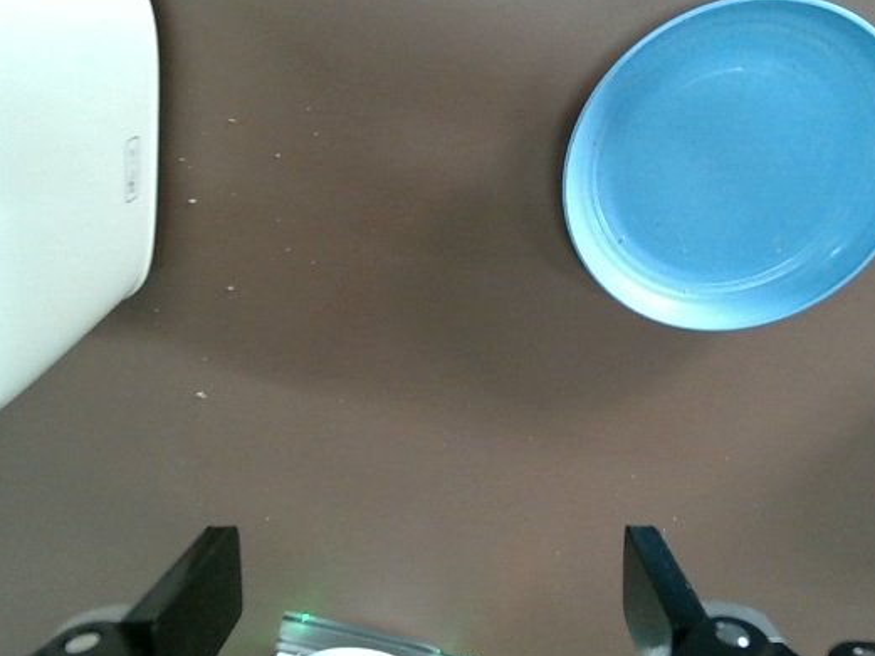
**What is the Euclidean distance from the gripper fingertips to the blue plate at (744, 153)?
A: 3.4 inches B: 6.5 inches C: 12.2 inches D: 1.8 inches**
C: 12.2 inches

